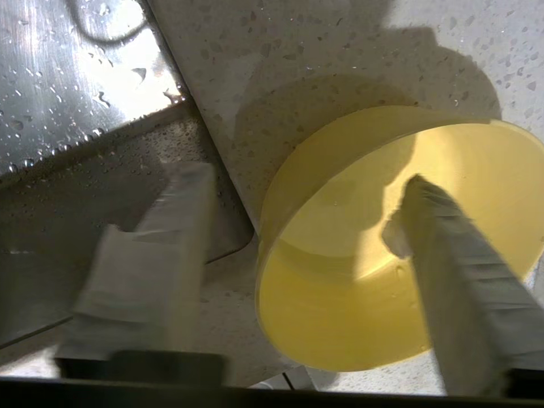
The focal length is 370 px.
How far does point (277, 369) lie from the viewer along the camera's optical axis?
236 millimetres

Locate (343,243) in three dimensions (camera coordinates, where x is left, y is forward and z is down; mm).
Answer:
(-38, 192, 21)

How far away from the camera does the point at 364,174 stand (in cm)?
17.5

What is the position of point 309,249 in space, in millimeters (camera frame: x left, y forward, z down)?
(-20, 189, 23)

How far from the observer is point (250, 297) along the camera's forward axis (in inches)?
7.88

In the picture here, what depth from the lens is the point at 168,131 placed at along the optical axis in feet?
0.509

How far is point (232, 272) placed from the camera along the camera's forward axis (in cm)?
18.9

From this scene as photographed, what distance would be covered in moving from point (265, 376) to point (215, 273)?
95mm

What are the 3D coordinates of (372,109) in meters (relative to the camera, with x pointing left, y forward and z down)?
(-0.042, 0.153, -0.040)

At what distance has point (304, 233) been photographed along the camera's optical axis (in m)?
0.184

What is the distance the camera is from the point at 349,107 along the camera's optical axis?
0.155 meters

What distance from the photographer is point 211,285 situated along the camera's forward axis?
190mm

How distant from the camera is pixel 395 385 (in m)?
0.276

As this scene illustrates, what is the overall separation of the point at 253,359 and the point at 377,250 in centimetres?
10.2

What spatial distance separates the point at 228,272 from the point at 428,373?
0.191 m

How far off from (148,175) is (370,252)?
0.121 m

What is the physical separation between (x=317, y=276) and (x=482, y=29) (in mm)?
134
